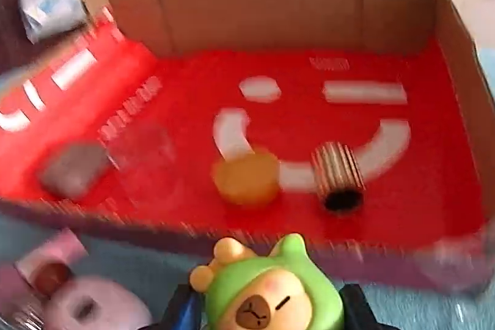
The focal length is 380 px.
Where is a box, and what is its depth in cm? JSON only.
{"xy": [342, 7], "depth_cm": 30.8}
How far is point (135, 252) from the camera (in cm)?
19.9
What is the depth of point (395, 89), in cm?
28.1
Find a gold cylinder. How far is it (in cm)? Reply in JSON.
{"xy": [338, 178], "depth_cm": 17.9}
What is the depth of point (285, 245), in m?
0.111
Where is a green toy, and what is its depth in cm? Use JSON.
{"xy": [274, 313], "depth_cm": 9.4}
